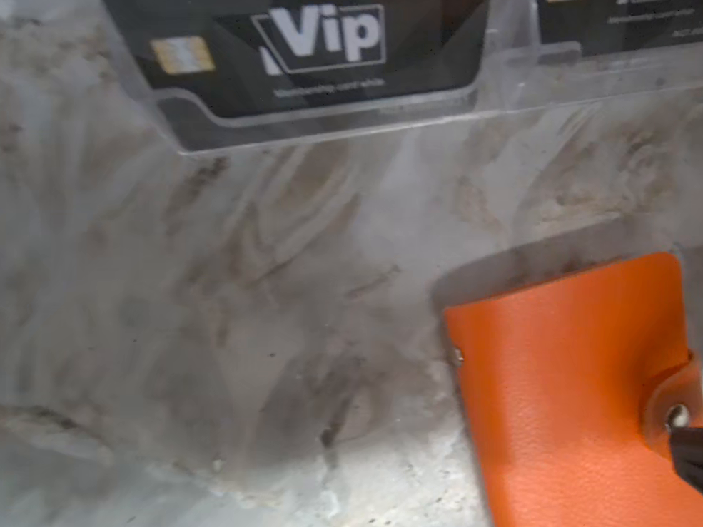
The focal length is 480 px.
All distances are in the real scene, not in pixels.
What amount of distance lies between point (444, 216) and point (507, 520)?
9.4 cm

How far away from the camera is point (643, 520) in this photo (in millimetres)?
137

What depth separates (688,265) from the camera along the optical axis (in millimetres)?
152

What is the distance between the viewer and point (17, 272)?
6.13 inches

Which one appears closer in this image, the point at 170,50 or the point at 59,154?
the point at 170,50

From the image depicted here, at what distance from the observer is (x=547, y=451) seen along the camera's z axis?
0.457ft

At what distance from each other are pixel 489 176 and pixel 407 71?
4.0cm

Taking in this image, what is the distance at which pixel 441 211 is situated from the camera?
0.505 feet

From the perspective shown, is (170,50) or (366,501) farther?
(366,501)

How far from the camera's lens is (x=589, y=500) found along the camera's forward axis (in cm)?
13.8

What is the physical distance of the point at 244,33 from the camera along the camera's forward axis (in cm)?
12.7

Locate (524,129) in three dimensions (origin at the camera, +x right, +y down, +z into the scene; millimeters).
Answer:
(57, -41, 154)

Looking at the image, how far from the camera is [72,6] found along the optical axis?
0.516 ft

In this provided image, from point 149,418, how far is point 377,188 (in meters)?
0.093

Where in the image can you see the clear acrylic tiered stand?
[342,122]

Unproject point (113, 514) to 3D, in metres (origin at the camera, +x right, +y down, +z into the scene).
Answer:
(-0.068, 0.070, 0.154)

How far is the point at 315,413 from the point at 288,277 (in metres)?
0.040
